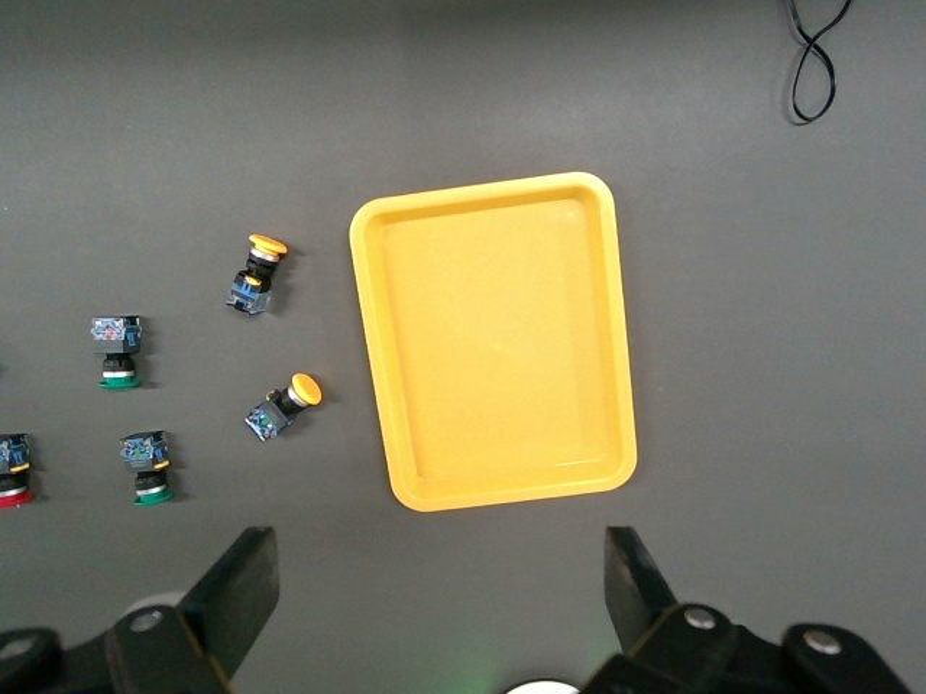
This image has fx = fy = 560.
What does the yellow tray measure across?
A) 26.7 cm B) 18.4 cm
A) 26.7 cm
